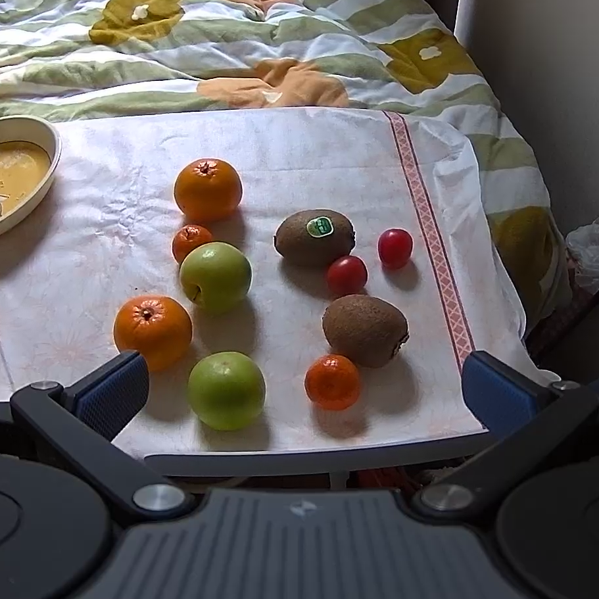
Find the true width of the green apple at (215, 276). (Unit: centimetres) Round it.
5 centimetres
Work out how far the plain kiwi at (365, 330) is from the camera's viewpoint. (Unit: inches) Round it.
13 inches
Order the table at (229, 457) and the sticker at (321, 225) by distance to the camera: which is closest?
The table
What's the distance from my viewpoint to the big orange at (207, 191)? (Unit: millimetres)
421 millimetres
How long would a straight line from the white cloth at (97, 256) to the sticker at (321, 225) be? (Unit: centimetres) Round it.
20 centimetres
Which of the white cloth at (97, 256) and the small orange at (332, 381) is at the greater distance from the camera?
The white cloth
